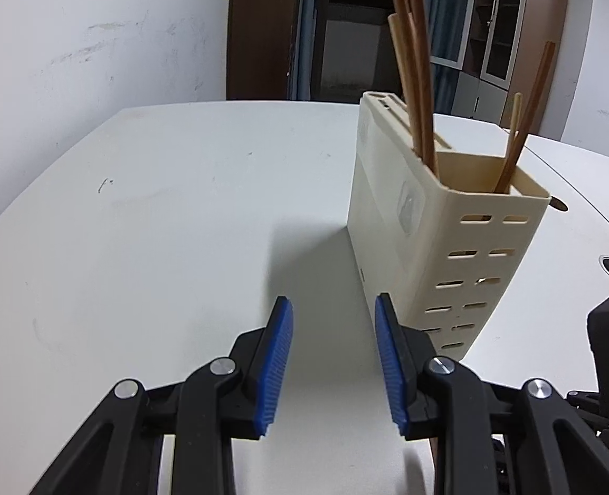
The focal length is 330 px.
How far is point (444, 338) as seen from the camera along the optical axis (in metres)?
0.196

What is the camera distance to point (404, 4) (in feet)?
0.398

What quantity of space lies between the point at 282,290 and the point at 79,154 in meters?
0.565

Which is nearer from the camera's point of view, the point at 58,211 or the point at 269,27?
the point at 58,211

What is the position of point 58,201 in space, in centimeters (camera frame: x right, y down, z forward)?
(-40.0, -6.6, 41.0)

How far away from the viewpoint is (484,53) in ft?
5.920

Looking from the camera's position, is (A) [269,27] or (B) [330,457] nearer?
(B) [330,457]

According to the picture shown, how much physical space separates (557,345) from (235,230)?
0.379m

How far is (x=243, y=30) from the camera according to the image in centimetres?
166.7

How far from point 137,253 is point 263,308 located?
0.540ft

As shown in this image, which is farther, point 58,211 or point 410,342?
point 58,211

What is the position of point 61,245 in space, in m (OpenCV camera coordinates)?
(-0.315, 0.002, 0.333)

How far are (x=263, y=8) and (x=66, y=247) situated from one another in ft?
6.245

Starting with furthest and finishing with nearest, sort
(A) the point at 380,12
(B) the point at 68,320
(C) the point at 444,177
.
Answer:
(A) the point at 380,12 > (B) the point at 68,320 > (C) the point at 444,177

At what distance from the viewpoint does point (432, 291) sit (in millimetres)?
169

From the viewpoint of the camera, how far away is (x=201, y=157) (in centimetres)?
51.9

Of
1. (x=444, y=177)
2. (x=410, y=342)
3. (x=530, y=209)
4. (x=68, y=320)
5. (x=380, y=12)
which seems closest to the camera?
(x=410, y=342)

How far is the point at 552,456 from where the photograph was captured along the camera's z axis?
4.1cm

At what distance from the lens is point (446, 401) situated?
0.065 meters

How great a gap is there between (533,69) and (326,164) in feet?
6.572

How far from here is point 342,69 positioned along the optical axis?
298.4cm

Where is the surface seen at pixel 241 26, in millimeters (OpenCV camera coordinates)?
(-428, -1355, 1650)

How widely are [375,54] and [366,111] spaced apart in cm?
327.0
